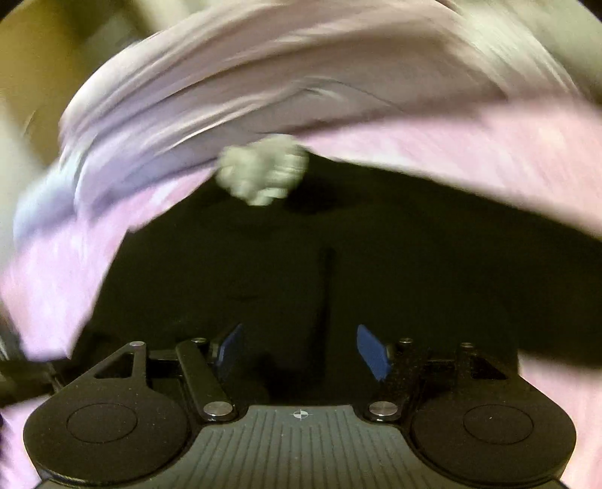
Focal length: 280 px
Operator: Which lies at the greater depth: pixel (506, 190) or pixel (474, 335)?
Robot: Pixel (506, 190).
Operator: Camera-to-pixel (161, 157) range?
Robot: 0.446 metres.
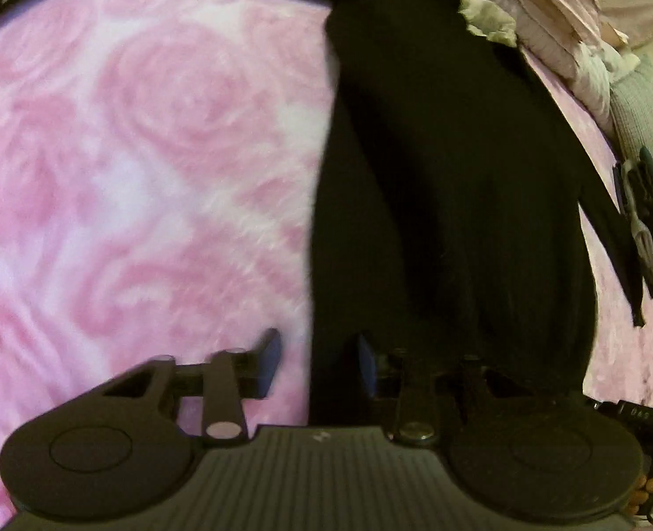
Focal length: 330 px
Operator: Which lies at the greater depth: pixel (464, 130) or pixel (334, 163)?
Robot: Pixel (464, 130).
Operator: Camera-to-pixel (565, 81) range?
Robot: 0.360 metres.
